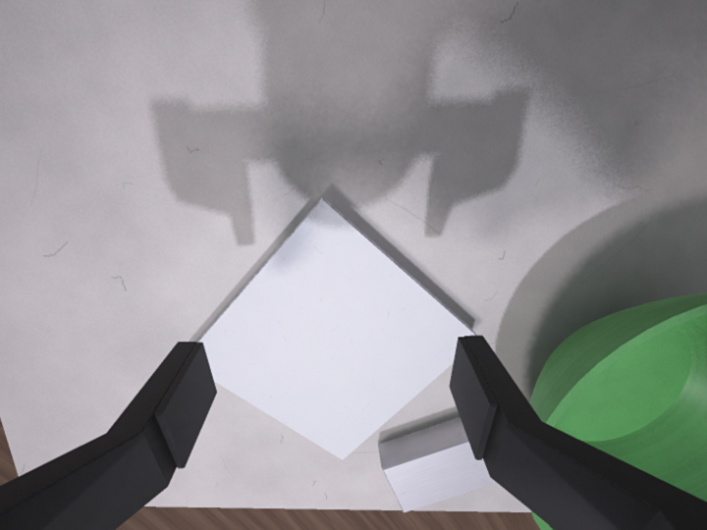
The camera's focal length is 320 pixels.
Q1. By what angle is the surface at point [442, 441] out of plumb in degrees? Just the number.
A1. 0

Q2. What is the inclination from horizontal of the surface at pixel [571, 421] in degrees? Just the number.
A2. 0

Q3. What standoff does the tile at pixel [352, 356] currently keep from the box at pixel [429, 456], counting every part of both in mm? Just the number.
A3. 14

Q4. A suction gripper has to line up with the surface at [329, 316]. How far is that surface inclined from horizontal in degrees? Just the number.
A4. 0

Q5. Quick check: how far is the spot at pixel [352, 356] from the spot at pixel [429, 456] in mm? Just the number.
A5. 69

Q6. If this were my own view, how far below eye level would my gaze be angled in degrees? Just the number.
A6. 70

